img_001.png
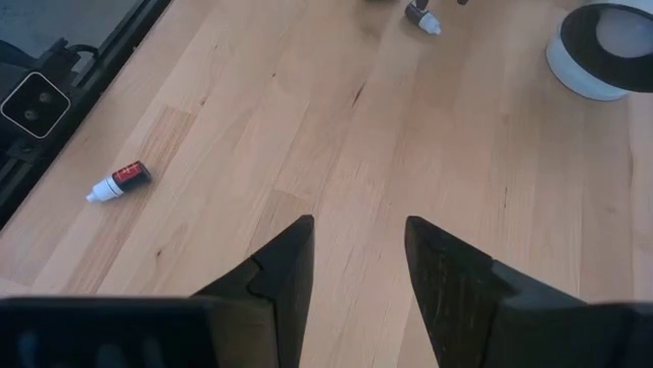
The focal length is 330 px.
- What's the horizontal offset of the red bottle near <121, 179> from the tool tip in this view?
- 172mm left.
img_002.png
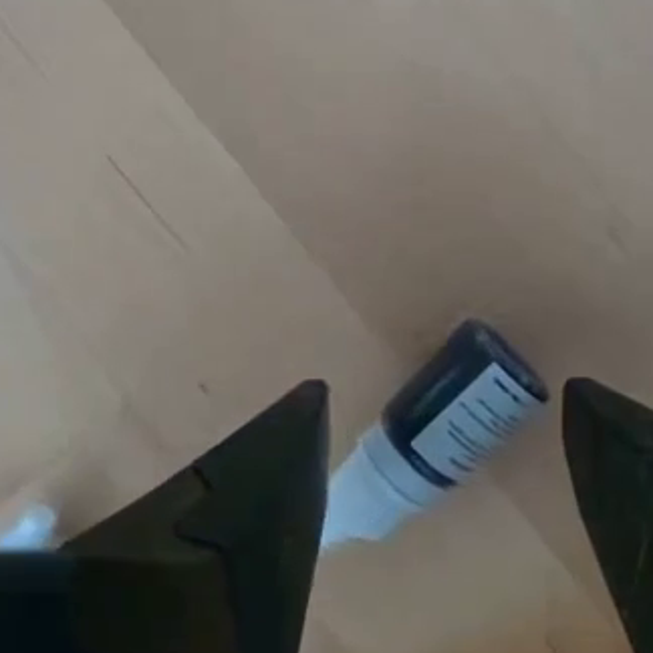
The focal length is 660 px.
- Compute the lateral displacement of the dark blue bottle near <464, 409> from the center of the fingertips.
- 3mm right.
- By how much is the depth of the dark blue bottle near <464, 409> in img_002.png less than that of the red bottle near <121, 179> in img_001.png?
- 157mm.
